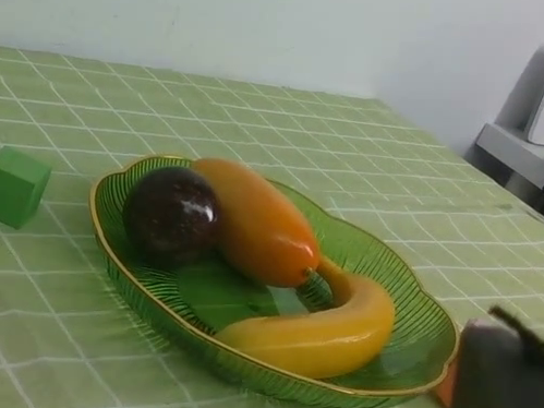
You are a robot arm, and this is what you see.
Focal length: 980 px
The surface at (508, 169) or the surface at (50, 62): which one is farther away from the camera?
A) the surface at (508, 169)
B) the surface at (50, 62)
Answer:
A
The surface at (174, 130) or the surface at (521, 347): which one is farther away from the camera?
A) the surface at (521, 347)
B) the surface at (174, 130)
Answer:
B
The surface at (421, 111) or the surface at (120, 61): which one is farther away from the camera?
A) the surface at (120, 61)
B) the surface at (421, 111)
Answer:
B
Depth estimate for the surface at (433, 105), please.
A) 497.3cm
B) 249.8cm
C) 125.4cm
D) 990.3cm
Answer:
C
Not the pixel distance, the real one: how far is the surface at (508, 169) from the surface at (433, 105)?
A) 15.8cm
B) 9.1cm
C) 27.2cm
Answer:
A
